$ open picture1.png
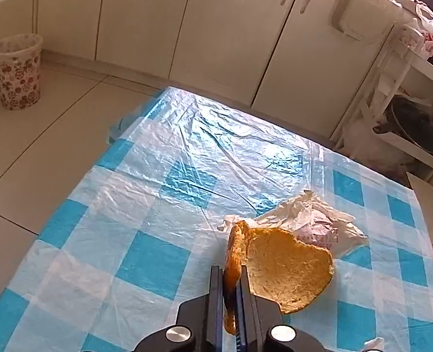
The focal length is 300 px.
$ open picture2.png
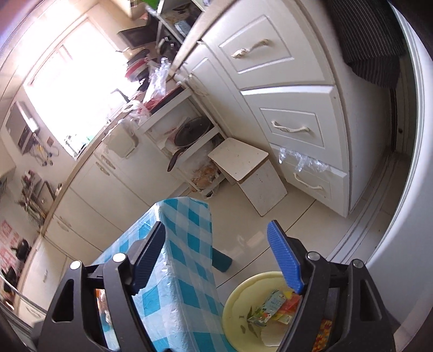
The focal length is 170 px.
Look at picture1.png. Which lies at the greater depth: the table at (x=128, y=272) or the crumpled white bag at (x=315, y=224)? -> the crumpled white bag
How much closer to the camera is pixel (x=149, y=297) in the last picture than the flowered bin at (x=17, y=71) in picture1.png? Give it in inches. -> 24.2 in
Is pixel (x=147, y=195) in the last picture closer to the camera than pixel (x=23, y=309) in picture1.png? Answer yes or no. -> no
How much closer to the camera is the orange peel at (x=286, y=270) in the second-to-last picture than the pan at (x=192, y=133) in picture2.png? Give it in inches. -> 33.1 in
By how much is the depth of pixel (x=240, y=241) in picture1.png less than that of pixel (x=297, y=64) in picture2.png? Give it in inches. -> 3.3 in
